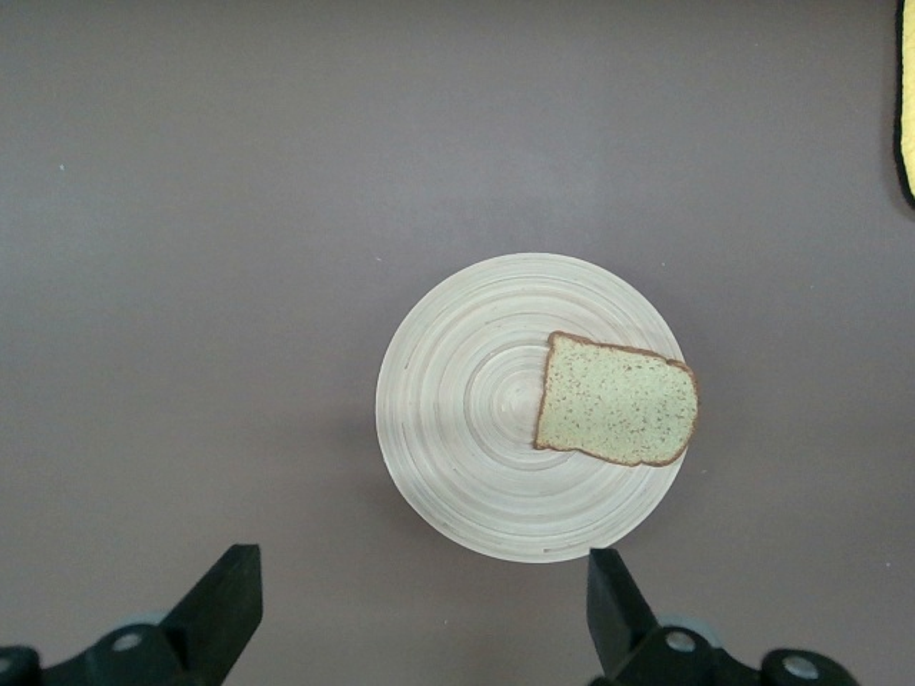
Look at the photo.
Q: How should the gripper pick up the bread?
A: Gently, by its crust edges, without squashing it
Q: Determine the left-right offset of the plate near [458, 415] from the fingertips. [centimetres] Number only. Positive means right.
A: 0.6
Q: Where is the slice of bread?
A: On the round, pale plate
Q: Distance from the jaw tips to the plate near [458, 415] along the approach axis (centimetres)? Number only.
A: 38.6
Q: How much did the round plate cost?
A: The photo can't show what the plate cost.
